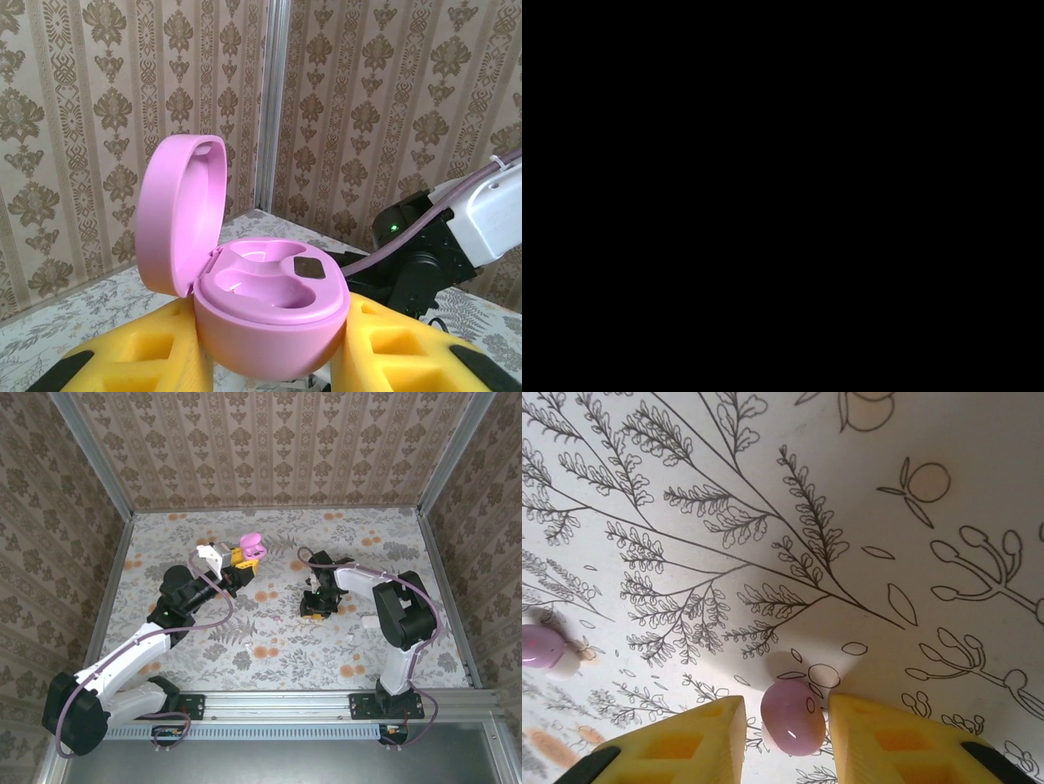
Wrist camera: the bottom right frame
> How far are the tips of the gripper jaws from the pink earbud @ (793, 717)?
9mm
